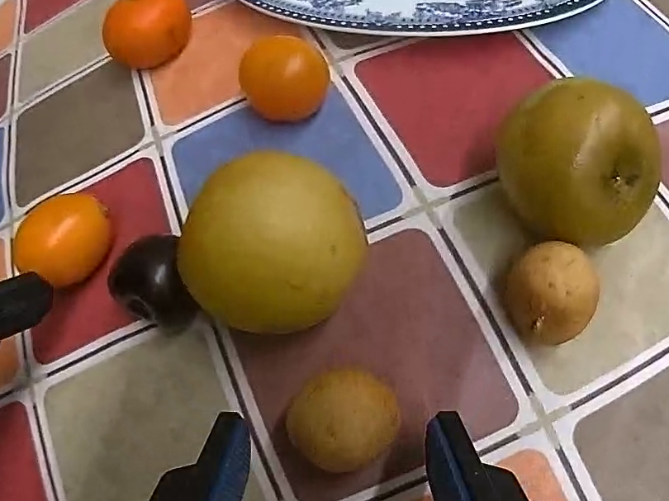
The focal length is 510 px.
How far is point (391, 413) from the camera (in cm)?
11.9
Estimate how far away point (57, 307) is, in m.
0.167
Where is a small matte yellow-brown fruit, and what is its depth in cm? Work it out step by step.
Pixel: (340, 422)
Endpoints: (305, 457), (381, 381)
Size in pixels = √((381 - 305)² + (457 - 381)²) = 107 px
Actual size ≈ 2.6 cm
Depth = focal length · actual size / size in pixels = 510 · 2.6 / 107 = 12.4 cm
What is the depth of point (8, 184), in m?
0.195
